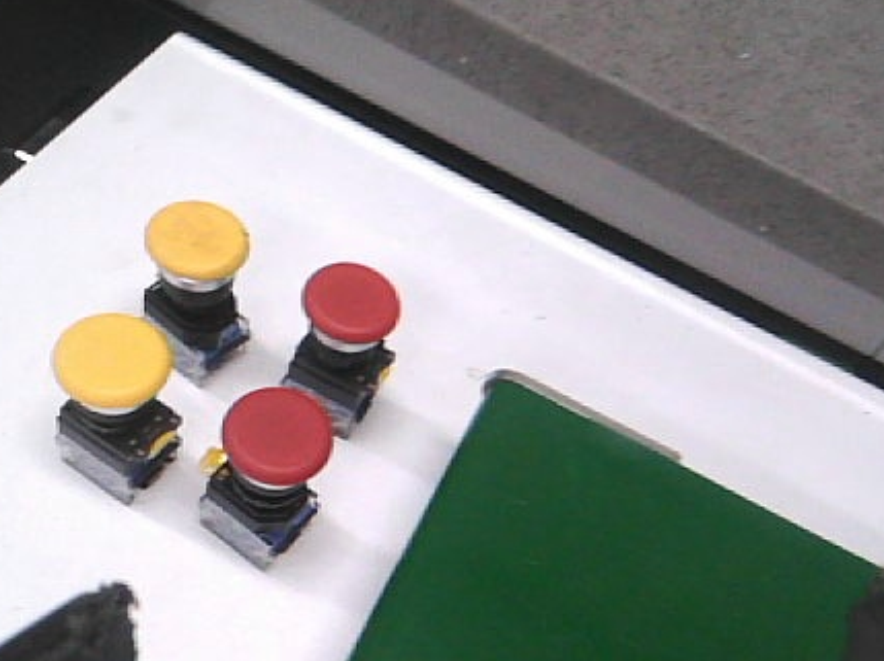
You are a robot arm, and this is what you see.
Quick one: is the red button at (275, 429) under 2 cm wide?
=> No
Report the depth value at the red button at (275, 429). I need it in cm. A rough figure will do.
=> 35
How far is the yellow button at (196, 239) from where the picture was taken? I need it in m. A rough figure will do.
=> 0.38
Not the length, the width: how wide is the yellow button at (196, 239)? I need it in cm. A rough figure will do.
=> 4
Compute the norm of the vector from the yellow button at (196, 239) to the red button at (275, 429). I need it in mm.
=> 88
